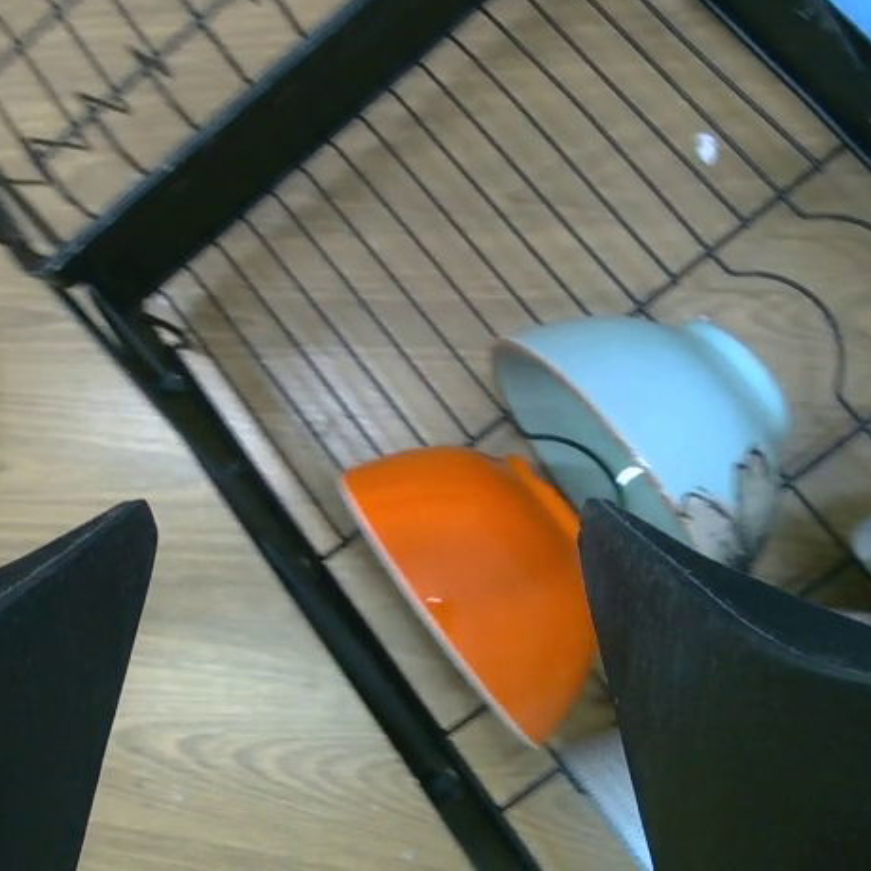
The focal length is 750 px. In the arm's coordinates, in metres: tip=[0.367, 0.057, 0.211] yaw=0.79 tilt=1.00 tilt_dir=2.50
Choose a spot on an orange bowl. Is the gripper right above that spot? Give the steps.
Orange bowl: at (470, 531)
Going straight down, the gripper lands at: (430, 514)
Offset right in the picture: about 0.012 m
Offset up in the picture: about -0.005 m
Picture right, in the arm's axes = (cos(yaw), sin(yaw)) = (cos(0.79), sin(0.79)) = (0.704, 0.710)
Picture up, in the arm's axes = (-sin(yaw), cos(yaw)) = (-0.710, 0.704)
Move = offset right * picture right + offset up * picture up = 0.012 * (0.704, 0.710) + (-0.005) * (-0.710, 0.704) = (0.012, 0.005) m
New position = tip + move = (0.367, 0.057) + (0.012, 0.005) = (0.379, 0.062) m
Length of the move = sqrt(0.012^2 + 0.005^2) = 0.013 m
Lined up (within 0.02 m)? 0.013 < 0.02, so yes
